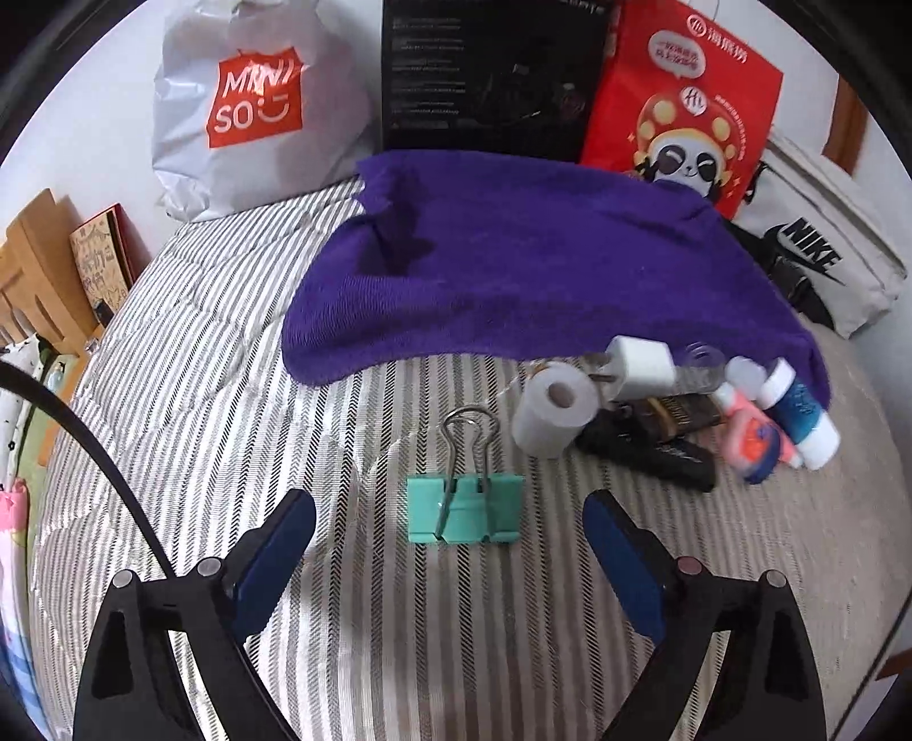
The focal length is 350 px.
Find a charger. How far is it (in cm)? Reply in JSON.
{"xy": [640, 367], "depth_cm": 14.4}
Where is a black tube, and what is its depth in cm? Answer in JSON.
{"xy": [650, 445], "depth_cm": 13.3}
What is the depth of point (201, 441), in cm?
13.8
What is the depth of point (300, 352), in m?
0.15
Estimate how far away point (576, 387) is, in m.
0.13
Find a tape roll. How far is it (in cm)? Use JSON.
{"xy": [556, 411], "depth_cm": 12.4}
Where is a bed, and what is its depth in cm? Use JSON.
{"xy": [227, 365], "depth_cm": 16.5}
